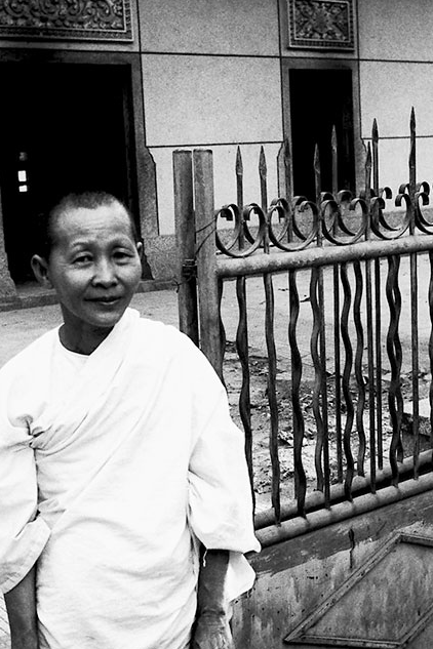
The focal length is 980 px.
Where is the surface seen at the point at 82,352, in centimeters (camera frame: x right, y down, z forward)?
(-26, 5, 191)

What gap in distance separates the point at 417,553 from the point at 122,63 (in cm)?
860

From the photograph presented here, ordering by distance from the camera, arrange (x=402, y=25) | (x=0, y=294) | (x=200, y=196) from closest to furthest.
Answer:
(x=200, y=196), (x=0, y=294), (x=402, y=25)

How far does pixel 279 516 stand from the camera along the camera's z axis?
2733 mm

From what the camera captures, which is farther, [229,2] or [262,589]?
[229,2]

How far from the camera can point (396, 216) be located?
13.5 metres

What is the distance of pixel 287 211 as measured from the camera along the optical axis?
2.58 m

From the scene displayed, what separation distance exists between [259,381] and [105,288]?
4.55 metres

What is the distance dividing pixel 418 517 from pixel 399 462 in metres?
0.18

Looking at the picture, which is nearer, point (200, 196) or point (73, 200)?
point (73, 200)

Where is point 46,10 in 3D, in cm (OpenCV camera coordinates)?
(-174, -322, 1004)

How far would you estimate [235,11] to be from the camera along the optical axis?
37.9 feet

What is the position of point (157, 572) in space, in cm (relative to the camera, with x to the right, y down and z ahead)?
(-11, 47, 183)

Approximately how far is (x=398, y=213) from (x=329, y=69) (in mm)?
2209

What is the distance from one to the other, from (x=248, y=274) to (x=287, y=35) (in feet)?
33.3

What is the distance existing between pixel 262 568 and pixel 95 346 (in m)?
1.03

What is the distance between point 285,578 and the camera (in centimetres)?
268

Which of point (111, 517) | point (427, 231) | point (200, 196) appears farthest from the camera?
point (427, 231)

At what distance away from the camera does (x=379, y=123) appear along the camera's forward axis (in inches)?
506

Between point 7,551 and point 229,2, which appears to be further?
point 229,2

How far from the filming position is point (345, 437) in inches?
114

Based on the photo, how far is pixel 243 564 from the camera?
1.98 metres

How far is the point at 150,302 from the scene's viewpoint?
10.0 metres
